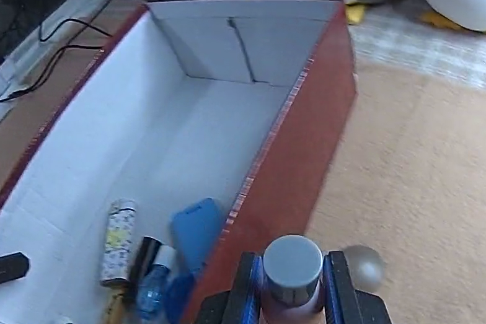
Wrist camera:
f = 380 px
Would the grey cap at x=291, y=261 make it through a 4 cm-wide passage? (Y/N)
Y
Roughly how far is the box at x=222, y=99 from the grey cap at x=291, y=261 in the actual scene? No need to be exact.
about 28 cm
